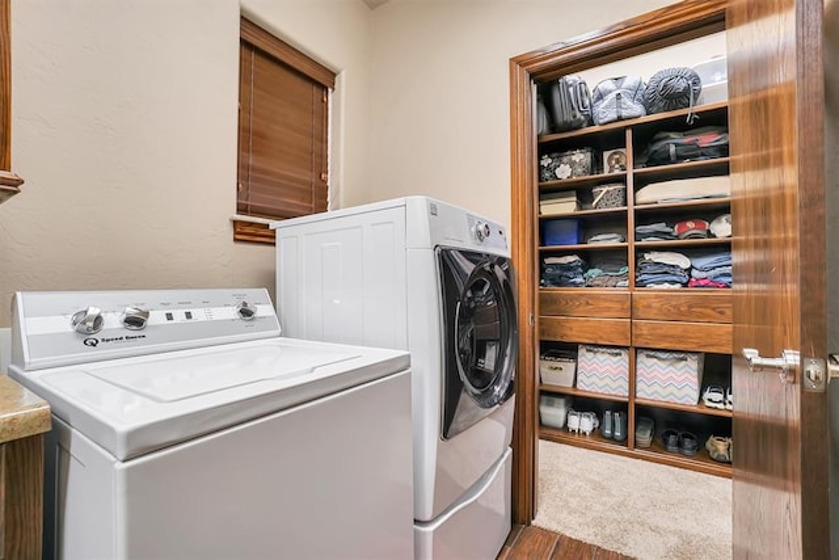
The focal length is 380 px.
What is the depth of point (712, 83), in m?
2.418
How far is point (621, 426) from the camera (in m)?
2.510
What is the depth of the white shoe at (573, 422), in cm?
268.9
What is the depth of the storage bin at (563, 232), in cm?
275.8
